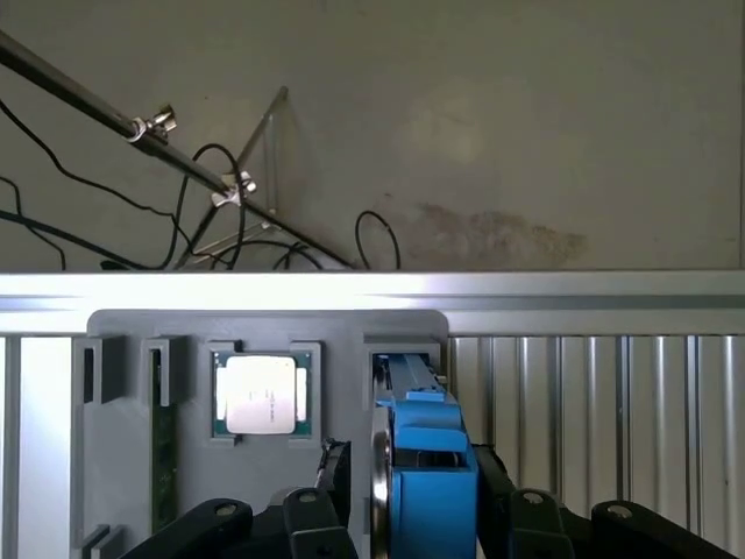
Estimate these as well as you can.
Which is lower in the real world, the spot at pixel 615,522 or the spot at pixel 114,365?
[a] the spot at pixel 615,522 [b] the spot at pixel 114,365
[b] the spot at pixel 114,365
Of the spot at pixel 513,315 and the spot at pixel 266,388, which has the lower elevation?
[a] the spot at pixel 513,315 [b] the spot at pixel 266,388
[a] the spot at pixel 513,315
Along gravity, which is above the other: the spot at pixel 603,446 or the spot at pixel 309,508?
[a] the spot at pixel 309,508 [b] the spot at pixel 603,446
[a] the spot at pixel 309,508
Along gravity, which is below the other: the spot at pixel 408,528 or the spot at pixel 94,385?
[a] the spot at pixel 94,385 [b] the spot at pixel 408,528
[a] the spot at pixel 94,385
